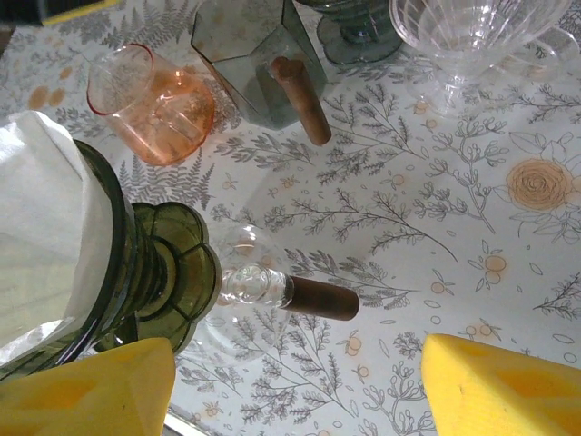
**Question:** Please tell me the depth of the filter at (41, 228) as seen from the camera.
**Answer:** 17.0 centimeters

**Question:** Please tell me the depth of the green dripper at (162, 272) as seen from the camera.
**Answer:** 19.3 centimeters

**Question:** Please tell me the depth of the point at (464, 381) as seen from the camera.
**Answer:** 7.3 centimeters

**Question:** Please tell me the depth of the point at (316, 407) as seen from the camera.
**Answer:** 26.3 centimeters

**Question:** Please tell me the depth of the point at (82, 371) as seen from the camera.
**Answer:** 7.2 centimeters

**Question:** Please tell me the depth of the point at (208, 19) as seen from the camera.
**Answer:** 27.8 centimeters

